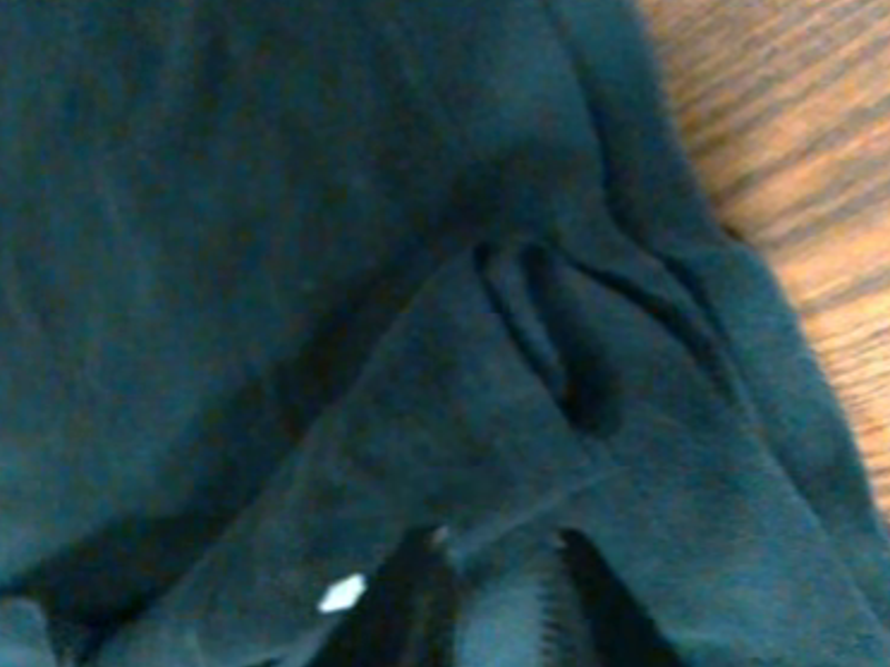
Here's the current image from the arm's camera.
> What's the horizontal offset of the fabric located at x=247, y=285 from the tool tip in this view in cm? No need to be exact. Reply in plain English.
The side offset from the fingertips to the fabric located at x=247, y=285 works out to 5 cm left.
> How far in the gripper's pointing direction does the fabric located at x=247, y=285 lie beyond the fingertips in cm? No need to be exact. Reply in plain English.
The along-axis distance from the fingertips to the fabric located at x=247, y=285 works out to 7 cm.
